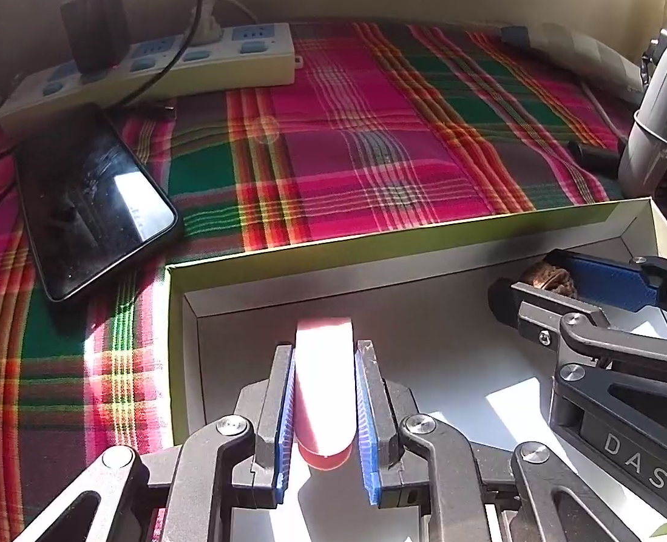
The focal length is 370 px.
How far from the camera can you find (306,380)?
106 millimetres

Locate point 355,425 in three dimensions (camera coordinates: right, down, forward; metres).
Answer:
(0.007, 0.044, 0.100)

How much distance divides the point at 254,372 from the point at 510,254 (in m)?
0.120

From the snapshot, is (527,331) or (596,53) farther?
(596,53)

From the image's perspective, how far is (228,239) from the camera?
0.536 feet

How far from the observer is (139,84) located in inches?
8.52

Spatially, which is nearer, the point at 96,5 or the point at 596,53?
the point at 96,5

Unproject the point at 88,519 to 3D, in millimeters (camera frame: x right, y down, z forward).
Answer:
(-48, 50, 50)

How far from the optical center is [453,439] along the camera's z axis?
75 millimetres

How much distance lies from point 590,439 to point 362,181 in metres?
0.157

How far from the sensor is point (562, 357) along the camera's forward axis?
0.093 m

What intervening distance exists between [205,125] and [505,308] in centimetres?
19.6

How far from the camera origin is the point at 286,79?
0.241 metres

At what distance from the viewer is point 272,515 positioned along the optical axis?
0.335 ft

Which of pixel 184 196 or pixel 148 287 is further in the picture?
pixel 184 196

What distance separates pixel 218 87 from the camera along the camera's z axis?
0.234 meters

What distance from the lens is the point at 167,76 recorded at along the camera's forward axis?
0.219 m

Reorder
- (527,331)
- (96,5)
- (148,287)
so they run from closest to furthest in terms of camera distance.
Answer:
(527,331) → (148,287) → (96,5)

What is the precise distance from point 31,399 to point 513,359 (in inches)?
7.96

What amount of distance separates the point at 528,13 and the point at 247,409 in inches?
20.80

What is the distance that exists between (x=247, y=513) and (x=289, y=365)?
5.4cm

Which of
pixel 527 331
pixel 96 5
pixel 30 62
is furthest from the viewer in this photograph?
pixel 30 62

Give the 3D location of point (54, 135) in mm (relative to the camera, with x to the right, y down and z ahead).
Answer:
(-192, -92, 193)
